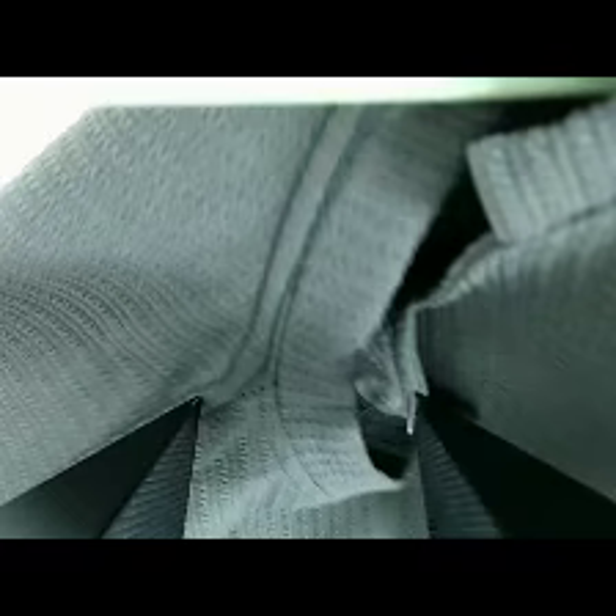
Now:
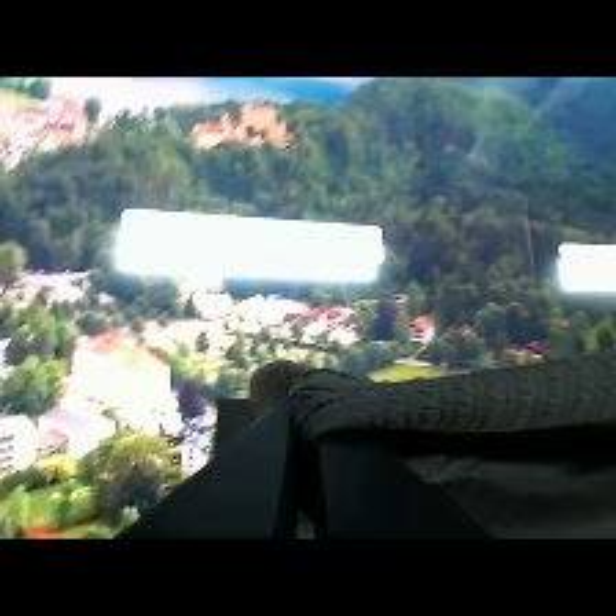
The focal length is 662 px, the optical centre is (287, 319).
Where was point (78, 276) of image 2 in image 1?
out of view
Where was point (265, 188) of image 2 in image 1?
out of view
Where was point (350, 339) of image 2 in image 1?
out of view
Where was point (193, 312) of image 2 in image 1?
out of view
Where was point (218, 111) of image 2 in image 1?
out of view
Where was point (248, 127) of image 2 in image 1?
out of view
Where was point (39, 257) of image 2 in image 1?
out of view
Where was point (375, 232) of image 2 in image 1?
out of view
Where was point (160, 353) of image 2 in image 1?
out of view
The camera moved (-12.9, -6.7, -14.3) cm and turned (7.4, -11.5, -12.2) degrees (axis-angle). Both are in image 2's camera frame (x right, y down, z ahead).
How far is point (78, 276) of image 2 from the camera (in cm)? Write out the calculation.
Same point in image 1: out of view, so can't triangulate
Depth ≈ 43.0 cm
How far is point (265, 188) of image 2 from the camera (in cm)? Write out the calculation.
Same point in image 1: out of view, so can't triangulate
Depth ≈ 48.8 cm
